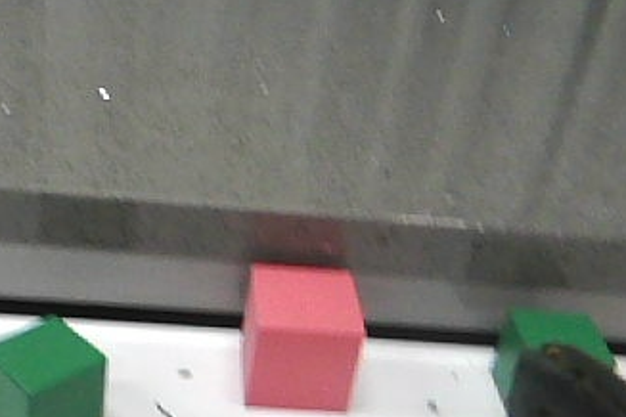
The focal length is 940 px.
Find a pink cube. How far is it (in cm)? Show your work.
Pixel: (305, 328)
Edge pixels: (299, 408), (308, 269)
Size in the image = √((308 − 299)² + (408 − 269)²) = 139 px
True size ≈ 8.0 cm
Distance from the camera = focal length × true size ÷ size in the image = 940 × 8.0 ÷ 139 = 54.1 cm
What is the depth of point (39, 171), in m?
0.56
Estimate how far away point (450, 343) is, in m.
0.61
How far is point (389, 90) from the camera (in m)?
0.75
